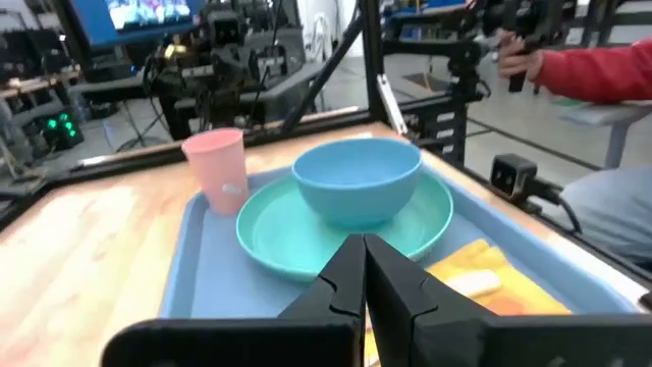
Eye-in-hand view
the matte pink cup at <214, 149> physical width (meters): 0.067
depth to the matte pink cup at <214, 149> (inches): 16.5
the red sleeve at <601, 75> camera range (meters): 0.694
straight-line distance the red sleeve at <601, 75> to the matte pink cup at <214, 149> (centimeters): 79.9
